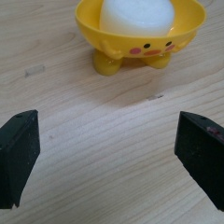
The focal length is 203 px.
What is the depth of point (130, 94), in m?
0.205
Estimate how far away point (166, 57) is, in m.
0.219
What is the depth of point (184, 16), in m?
0.207
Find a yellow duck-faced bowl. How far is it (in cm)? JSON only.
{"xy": [142, 44], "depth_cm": 17.0}
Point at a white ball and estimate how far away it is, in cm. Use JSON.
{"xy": [135, 16], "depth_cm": 16.6}
